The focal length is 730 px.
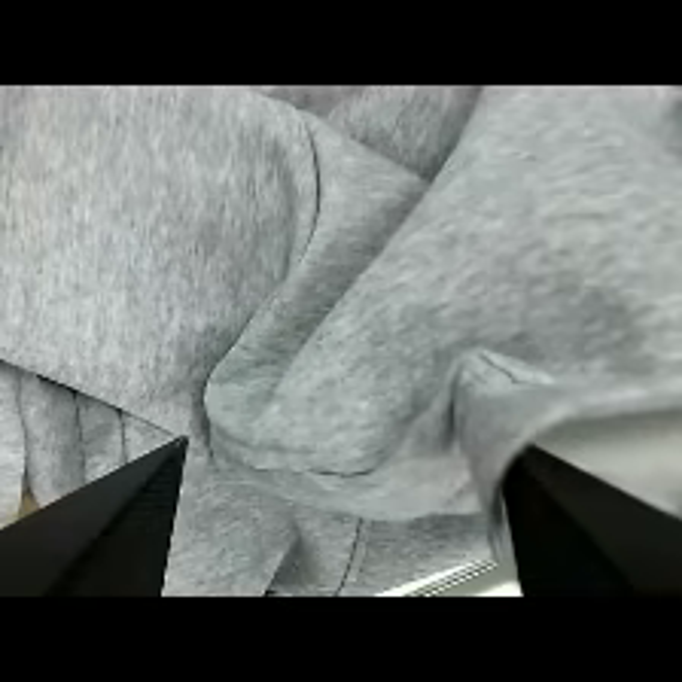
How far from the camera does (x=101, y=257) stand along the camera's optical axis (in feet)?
0.904

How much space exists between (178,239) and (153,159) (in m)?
0.030

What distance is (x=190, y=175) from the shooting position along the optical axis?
0.898ft

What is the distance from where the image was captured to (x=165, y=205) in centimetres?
27.5

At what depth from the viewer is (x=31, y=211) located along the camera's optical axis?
0.896 ft

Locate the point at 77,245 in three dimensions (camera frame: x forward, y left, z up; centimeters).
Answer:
(27.5, 9.0, 4.1)

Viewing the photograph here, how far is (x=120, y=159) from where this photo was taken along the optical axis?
27.2 cm

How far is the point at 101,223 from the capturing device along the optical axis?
27.5 centimetres

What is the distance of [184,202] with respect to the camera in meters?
0.275

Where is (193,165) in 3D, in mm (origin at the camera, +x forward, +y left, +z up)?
(273, 47, 70)

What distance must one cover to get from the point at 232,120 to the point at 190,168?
0.024 meters

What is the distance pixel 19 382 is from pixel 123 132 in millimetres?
105

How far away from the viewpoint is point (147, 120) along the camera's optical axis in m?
0.271

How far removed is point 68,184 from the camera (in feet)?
0.895

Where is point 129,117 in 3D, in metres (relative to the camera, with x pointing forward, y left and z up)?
(0.270, 0.070, 0.087)
